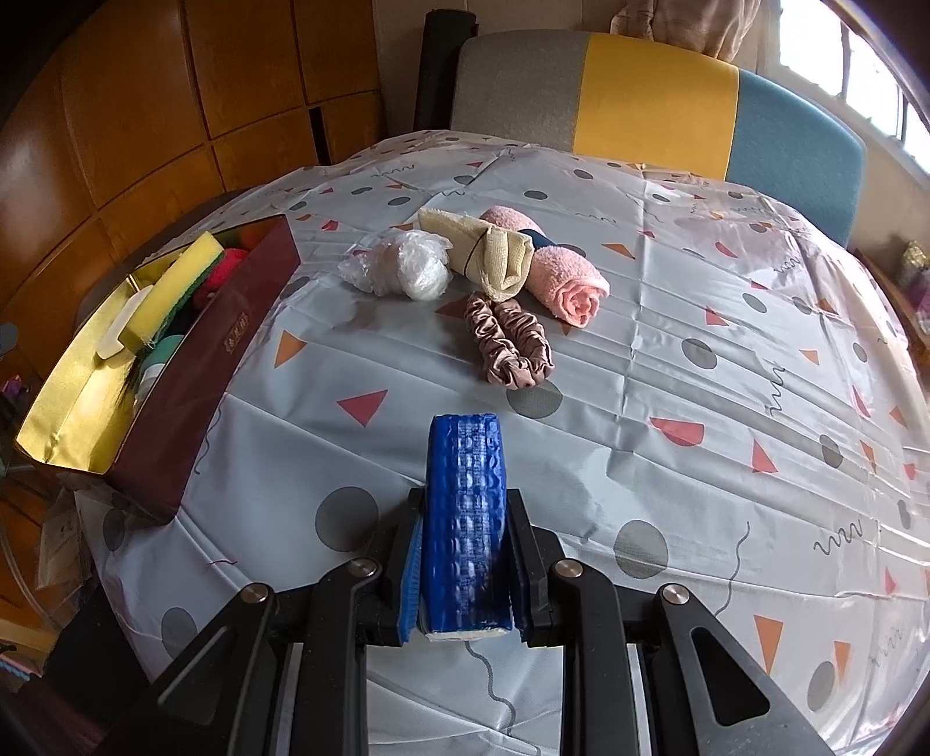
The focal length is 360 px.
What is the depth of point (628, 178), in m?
0.457
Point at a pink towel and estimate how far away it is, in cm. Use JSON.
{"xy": [563, 279], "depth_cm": 20.3}
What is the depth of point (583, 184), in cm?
42.3
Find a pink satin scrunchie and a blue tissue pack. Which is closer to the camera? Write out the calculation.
Pink satin scrunchie: at (508, 334), depth ≈ 21.0 cm
Blue tissue pack: at (463, 578), depth ≈ 9.0 cm
Compare the depths: 9.0 < 21.0
Closer to the camera: blue tissue pack
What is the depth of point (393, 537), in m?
0.091
